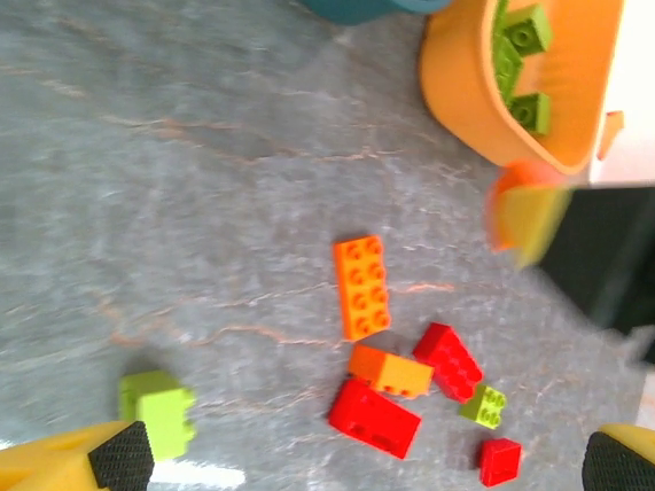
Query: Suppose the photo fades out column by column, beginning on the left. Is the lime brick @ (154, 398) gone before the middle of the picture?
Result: yes
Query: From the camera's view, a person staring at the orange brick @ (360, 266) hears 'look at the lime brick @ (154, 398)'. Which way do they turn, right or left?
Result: left
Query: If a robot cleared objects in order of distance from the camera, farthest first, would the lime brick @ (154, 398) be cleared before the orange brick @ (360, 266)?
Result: no
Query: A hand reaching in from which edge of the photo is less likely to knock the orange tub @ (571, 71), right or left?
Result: left
